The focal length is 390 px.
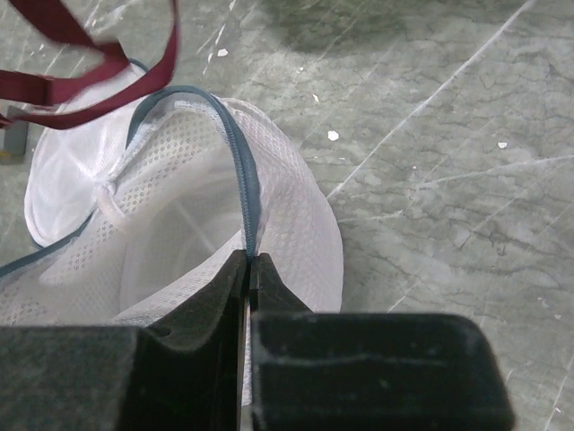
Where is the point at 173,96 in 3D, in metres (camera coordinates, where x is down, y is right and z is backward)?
(-0.061, -0.058, -0.196)

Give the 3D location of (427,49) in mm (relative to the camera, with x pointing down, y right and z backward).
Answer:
(-102, 86, -243)

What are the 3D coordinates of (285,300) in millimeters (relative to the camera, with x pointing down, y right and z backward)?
(21, -1, -95)

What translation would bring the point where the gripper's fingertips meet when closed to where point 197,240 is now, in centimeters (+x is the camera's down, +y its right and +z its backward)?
(-0.3, -4.2, -9.0)

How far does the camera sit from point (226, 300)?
94mm

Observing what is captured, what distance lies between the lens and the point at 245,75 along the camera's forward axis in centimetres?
28.3

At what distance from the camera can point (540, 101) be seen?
0.724 feet

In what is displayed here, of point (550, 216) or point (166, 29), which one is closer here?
point (550, 216)

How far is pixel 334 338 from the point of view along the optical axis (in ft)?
0.11

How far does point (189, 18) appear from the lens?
0.31m

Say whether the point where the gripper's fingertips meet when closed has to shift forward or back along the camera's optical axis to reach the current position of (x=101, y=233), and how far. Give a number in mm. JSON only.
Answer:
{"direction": "forward", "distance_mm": 53}

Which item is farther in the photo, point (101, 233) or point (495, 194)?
point (495, 194)

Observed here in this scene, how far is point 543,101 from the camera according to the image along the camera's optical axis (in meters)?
0.22

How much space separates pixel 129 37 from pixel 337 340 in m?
0.36

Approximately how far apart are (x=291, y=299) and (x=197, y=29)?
0.28m

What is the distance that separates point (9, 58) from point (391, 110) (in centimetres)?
38.2

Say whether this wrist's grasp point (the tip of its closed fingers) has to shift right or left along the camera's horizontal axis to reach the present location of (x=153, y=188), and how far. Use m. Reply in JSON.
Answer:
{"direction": "left", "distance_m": 0.058}

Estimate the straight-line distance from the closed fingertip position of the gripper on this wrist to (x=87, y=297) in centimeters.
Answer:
11.3

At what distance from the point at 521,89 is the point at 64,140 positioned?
30.2 cm

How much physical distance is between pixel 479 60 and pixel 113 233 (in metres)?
0.23

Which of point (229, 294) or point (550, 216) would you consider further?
point (550, 216)

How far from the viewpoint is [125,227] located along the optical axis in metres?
0.20

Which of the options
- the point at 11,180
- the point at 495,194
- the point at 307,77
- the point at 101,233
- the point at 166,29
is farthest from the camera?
the point at 11,180

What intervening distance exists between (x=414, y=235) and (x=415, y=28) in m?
0.13

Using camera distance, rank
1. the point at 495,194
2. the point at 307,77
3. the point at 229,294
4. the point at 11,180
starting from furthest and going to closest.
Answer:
1. the point at 11,180
2. the point at 307,77
3. the point at 495,194
4. the point at 229,294

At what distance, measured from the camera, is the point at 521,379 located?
210mm

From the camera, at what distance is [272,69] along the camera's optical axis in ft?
0.91
